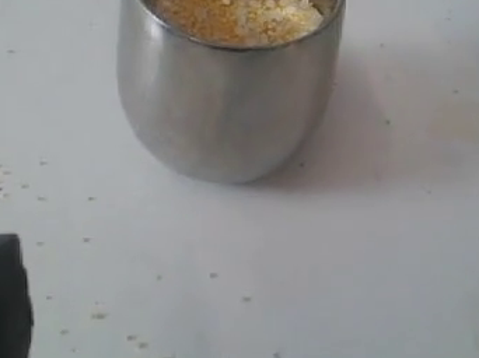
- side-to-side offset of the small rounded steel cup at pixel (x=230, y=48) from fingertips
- left by 1.7cm
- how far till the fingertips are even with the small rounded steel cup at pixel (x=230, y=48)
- 8.3cm
